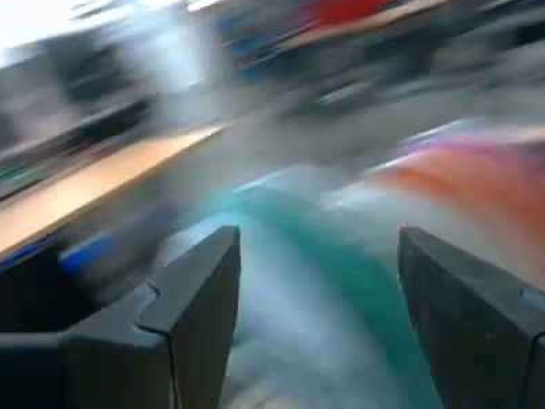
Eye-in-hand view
(1) Vertical offset of the teal plate at pixel (304,257) w.r.t. gripper axis, end-effector frame.
Solution: down by 2.7 inches
(2) How far forward, along the gripper's axis, is the teal plate at pixel (304,257) from the tips of the jaws?
Solution: approximately 4.2 inches
